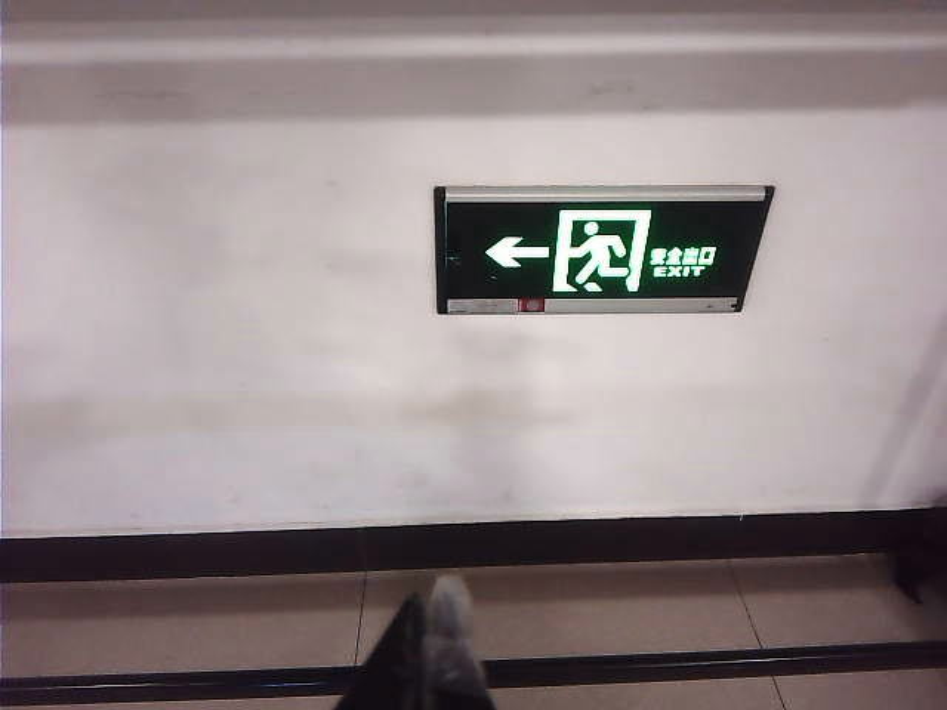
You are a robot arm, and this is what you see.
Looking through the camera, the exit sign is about 79 centimetres away.
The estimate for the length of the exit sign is 38 centimetres.
